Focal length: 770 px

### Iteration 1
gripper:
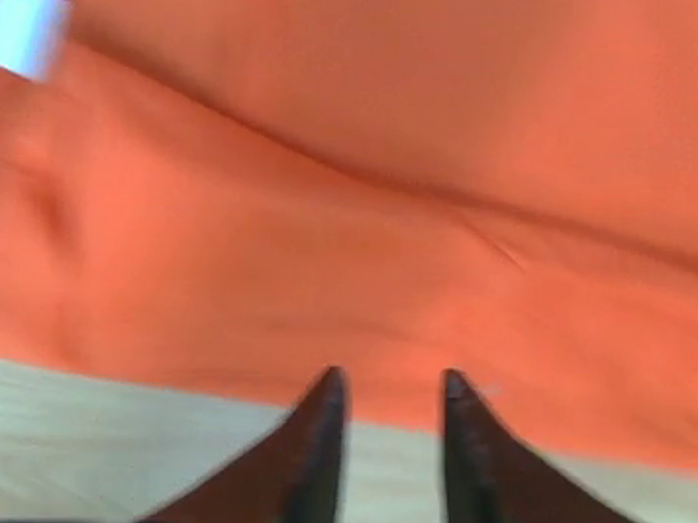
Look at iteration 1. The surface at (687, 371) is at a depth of 359 mm.

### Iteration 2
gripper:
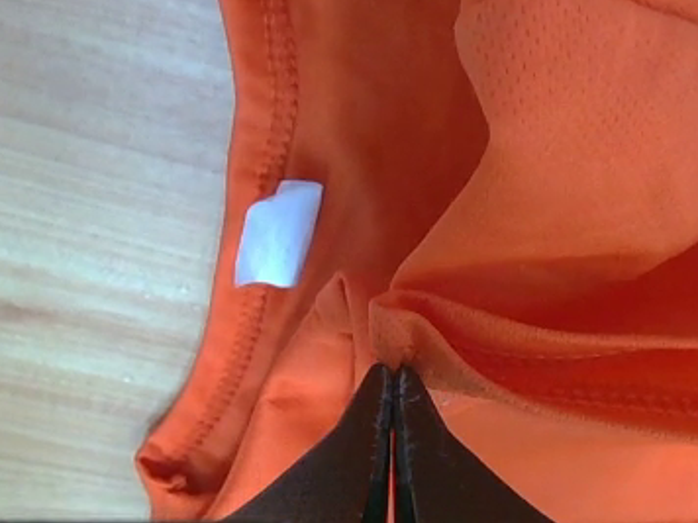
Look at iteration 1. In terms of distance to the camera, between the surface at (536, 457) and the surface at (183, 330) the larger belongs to the surface at (183, 330).
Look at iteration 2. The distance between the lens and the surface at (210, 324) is 187 mm.
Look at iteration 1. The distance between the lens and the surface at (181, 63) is 251 mm.
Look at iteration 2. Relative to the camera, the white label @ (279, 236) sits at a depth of 170 mm.
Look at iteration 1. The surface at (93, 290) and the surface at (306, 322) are 79 mm apart.
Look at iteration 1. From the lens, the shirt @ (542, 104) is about 283 mm away.
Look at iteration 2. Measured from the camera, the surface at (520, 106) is 137 mm away.
